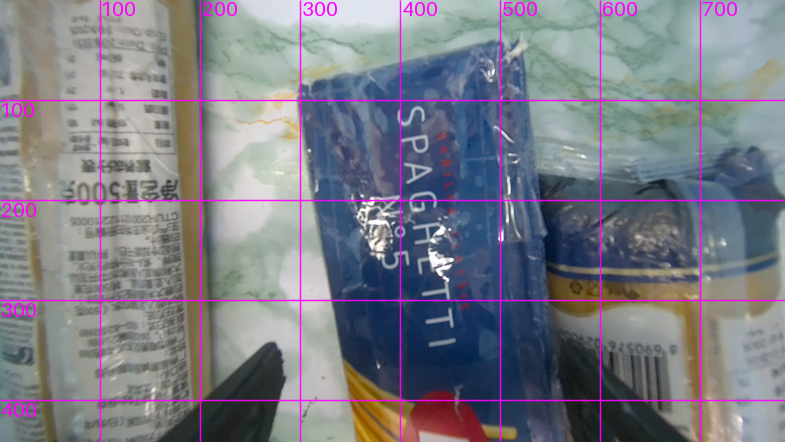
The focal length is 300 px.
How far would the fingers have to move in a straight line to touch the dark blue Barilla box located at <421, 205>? Around 4.6 cm.
